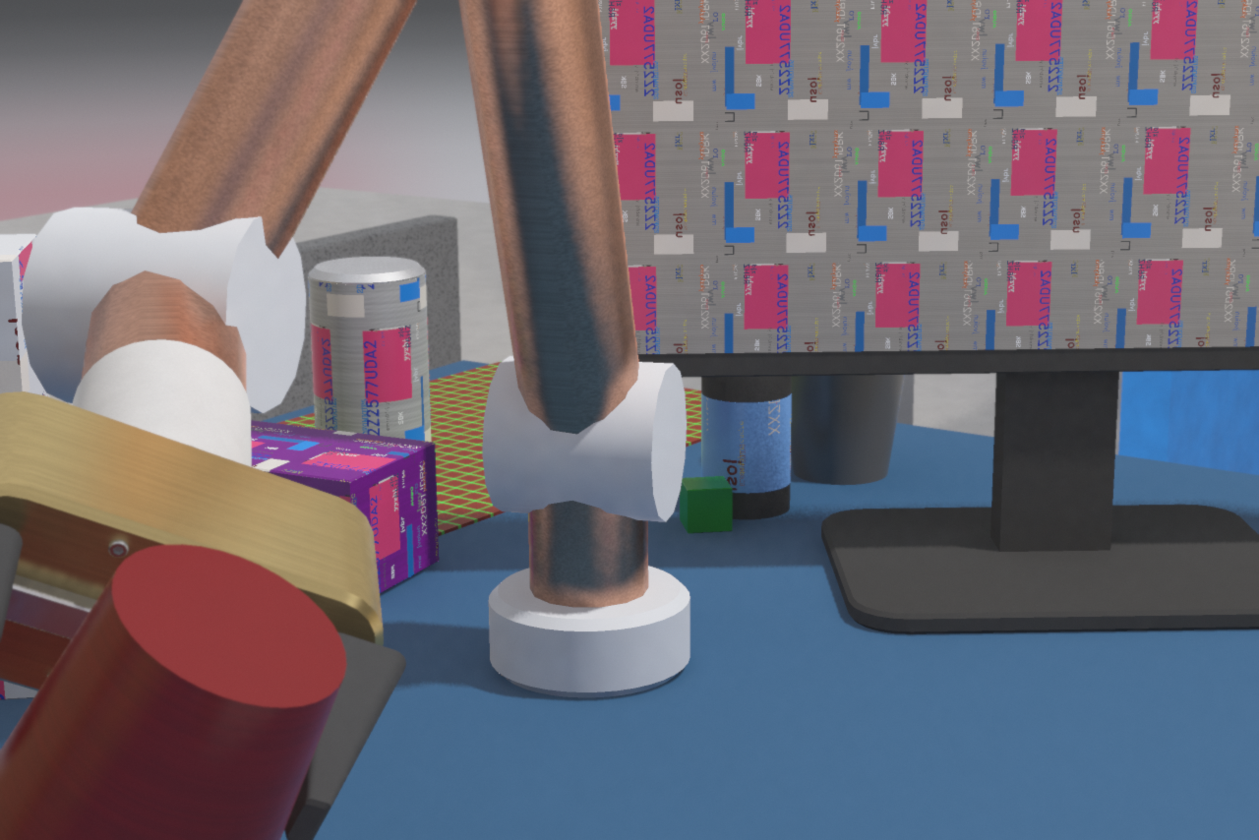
The photo places the can at pixel (370, 346) at a depth of 117.1 centimetres.
The photo places the spot at pixel (664, 598) at a depth of 90.3 centimetres.
Taking depth into account, the bottle at pixel (749, 441) and the spot at pixel (11, 385) are 41.2 centimetres apart.
Of the block at pixel (706, 505) and the spot at pixel (23, 617), the camera is farther from the block at pixel (706, 505).
The front-to-back separation from the spot at pixel (11, 385) back to the bottle at pixel (749, 441) is 26.4 centimetres.
Comparing how far the spot at pixel (802, 278) and the spot at pixel (594, 253) are from the camera, the farther is the spot at pixel (802, 278).
When the spot at pixel (335, 216) and the spot at pixel (888, 162) are compared by camera distance, the farther is the spot at pixel (335, 216).
